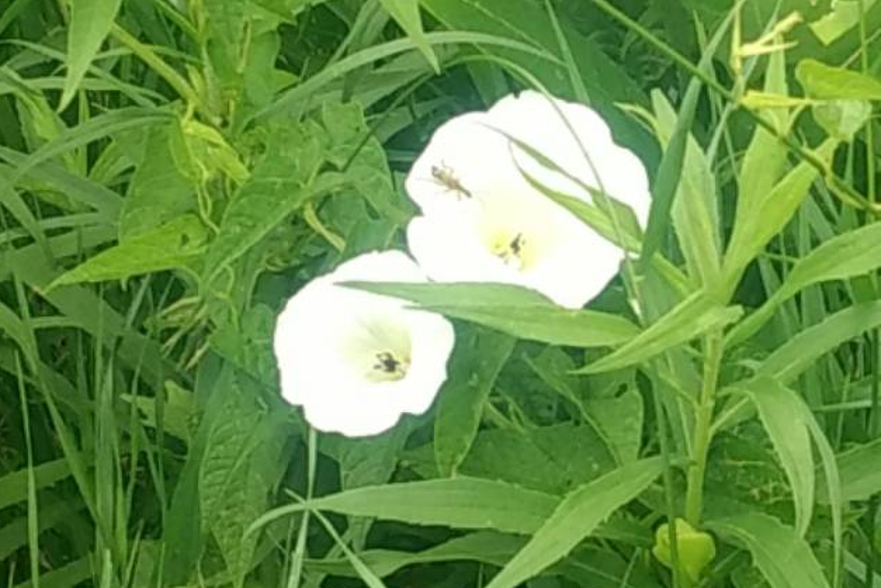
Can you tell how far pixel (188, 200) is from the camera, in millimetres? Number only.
734
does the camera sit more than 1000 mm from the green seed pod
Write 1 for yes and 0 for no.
0
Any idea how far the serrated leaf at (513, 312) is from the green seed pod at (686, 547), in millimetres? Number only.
73
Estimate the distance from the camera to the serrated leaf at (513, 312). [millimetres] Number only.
634
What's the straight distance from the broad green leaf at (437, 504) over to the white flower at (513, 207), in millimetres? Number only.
77
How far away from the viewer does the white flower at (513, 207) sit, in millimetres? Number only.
686
